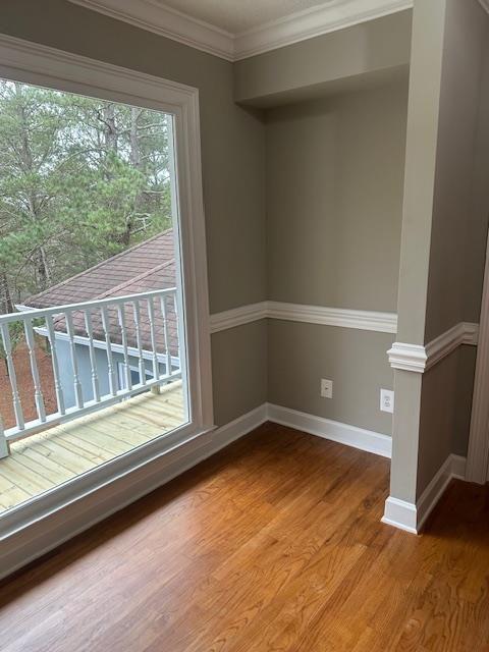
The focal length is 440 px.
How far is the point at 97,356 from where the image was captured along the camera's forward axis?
3162mm

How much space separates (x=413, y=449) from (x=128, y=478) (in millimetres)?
1372

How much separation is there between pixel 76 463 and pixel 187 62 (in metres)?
2.27

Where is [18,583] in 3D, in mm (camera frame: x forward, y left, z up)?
(1765, 900, -1025)

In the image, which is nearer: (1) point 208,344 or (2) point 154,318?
(1) point 208,344

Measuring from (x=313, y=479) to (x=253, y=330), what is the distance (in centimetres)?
100

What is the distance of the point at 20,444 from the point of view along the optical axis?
108 inches

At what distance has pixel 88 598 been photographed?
5.54ft

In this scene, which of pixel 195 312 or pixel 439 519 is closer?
pixel 439 519

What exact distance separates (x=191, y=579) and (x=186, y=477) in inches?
29.3

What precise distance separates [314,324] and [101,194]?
4.77 ft

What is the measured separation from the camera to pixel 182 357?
2.54 metres

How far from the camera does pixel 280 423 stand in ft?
10.1

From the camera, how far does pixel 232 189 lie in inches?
102

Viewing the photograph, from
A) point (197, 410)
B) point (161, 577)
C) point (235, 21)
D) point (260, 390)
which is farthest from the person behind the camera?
point (260, 390)

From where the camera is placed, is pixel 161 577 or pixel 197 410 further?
pixel 197 410

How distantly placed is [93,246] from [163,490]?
135 centimetres

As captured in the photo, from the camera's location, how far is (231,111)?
2.52 m

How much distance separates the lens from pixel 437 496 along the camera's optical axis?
2207 mm

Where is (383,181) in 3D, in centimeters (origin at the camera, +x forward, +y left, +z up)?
(237, -74, 77)

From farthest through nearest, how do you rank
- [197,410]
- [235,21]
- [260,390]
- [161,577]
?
[260,390], [197,410], [235,21], [161,577]

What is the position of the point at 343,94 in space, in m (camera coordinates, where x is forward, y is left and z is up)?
(2.39, -0.54, 1.25)

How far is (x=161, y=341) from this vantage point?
3.44 m
